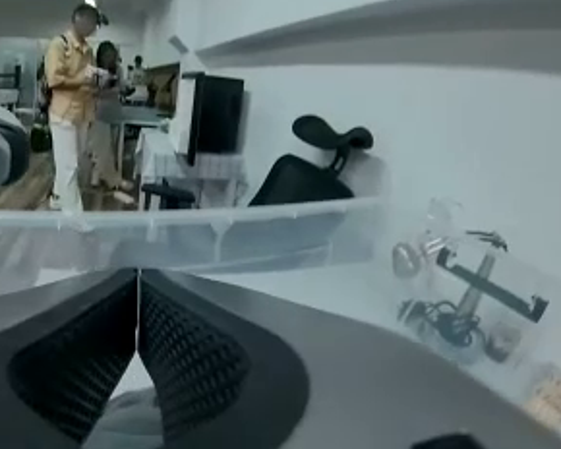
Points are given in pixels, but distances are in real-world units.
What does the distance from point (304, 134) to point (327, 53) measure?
0.393 m

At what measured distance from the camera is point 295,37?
4.452 ft

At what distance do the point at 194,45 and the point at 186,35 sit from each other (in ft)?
0.401

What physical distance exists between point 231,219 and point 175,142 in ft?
4.701

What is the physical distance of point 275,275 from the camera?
44.3 centimetres

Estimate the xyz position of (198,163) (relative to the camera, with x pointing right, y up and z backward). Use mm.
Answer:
(-481, 360, -1725)

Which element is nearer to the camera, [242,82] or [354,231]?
[354,231]

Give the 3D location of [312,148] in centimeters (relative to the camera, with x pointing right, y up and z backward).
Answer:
(15.2, 33.0, -135.4)

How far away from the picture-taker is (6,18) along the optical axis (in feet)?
7.290

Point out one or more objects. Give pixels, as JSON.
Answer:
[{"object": "clear basket", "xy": [169, 233]}]

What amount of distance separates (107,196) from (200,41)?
6.100ft

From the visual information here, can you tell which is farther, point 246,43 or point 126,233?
point 246,43

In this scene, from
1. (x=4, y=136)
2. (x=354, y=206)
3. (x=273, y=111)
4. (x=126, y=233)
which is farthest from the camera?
(x=273, y=111)

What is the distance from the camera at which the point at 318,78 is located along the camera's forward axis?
1.267 m

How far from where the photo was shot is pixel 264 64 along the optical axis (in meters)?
1.631

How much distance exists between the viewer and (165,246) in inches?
12.62

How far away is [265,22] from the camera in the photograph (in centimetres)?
127.3

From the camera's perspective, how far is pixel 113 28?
3349 mm
